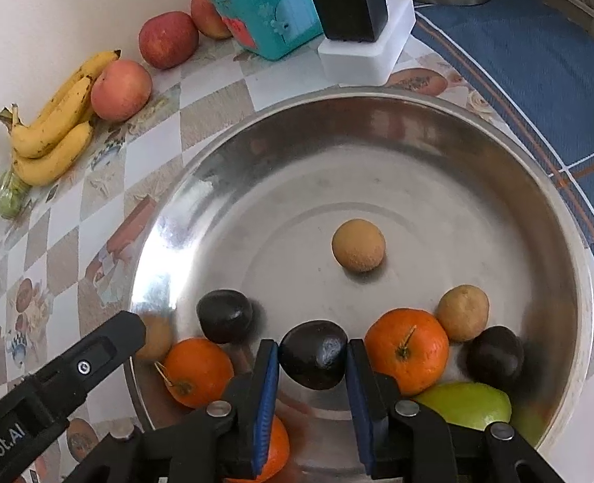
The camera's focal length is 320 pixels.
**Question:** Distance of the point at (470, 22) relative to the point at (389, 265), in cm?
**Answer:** I'd say 25.6 centimetres.

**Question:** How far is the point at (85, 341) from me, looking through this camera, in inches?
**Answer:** 4.0 inches or so.

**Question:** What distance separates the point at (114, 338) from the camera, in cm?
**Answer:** 11.4 centimetres.

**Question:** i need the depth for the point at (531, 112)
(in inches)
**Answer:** Estimated at 6.4 inches.

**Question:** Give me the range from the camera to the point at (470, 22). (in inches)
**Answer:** Estimated at 8.4 inches.

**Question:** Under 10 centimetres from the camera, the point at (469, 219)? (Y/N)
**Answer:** N

